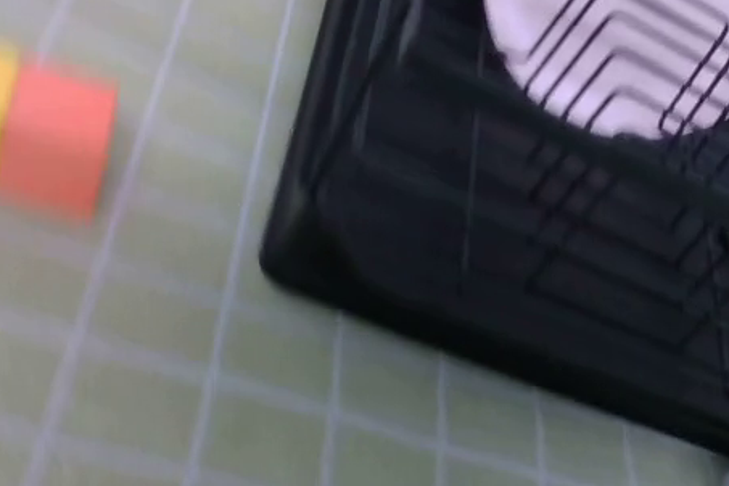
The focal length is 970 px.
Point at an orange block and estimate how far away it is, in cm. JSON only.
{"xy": [58, 126], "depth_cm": 36.7}
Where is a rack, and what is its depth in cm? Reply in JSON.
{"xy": [687, 280], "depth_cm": 53.6}
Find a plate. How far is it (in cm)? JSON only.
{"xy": [652, 55], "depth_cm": 55.2}
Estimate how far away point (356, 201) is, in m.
0.427
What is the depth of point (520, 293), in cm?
45.2
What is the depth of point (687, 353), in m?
0.485
